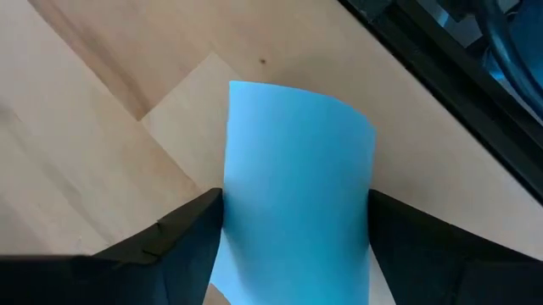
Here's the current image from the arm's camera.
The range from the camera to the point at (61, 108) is 11.2 centimeters.
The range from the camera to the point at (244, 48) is 10.8 centimeters.
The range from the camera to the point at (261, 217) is 8.8 centimeters.
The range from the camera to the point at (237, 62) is 10.8 centimeters.
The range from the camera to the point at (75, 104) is 11.2 centimeters.
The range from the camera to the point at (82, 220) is 11.1 centimeters.
